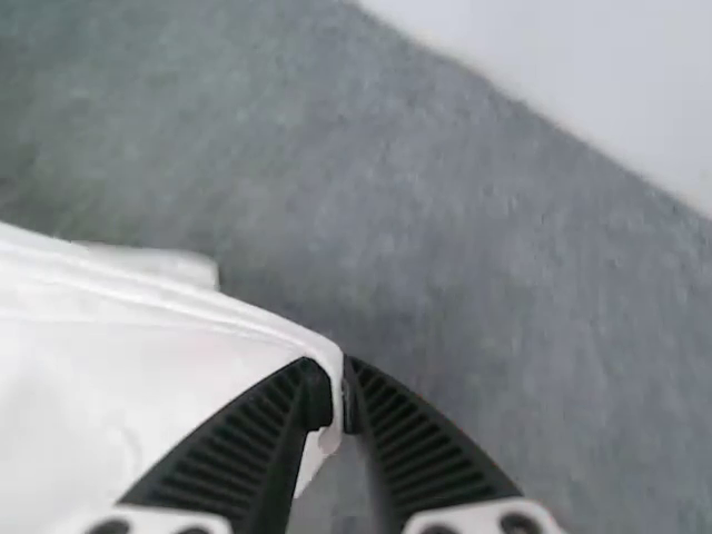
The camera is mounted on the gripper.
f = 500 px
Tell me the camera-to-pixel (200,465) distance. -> Estimated at 8.5 centimeters.
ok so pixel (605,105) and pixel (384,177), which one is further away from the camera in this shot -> Pixel (605,105) is the more distant one.
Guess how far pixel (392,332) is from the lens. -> It's roughly 28.1 centimeters from the lens.
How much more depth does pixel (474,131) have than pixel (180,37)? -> It's 5.9 centimeters deeper.
